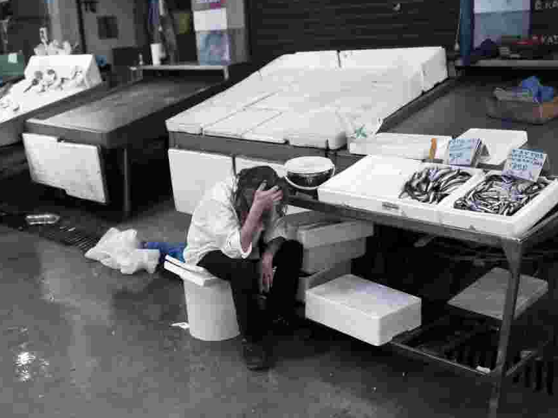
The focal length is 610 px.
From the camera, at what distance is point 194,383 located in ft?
8.60

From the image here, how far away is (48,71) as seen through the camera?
6071 millimetres

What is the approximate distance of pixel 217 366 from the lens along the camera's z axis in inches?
108

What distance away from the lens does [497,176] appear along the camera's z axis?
2.44 m

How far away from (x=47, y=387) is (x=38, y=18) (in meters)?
5.32

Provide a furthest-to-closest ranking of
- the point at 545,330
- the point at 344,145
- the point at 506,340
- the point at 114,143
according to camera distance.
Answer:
1. the point at 114,143
2. the point at 344,145
3. the point at 545,330
4. the point at 506,340

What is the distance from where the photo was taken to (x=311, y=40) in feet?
15.8

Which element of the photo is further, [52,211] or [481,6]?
[52,211]

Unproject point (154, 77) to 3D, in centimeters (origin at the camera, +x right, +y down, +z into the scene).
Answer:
(-116, -123, 569)

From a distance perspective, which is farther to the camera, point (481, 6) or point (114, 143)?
point (114, 143)

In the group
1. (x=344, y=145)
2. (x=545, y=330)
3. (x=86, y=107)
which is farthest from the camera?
(x=86, y=107)

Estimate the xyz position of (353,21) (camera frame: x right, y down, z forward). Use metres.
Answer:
(0.55, -1.39, 4.50)

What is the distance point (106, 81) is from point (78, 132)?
1.33m

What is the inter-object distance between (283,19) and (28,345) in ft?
10.5

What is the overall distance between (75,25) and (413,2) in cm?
386

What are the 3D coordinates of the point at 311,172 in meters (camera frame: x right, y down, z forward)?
(0.15, -0.17, 2.83)

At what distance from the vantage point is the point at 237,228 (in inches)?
106

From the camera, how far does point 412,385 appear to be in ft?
8.34

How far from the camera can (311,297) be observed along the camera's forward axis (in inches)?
106

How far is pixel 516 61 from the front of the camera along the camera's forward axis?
335 cm

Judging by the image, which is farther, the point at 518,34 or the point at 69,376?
the point at 518,34

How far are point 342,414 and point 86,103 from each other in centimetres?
403

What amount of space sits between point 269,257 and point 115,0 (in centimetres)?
501
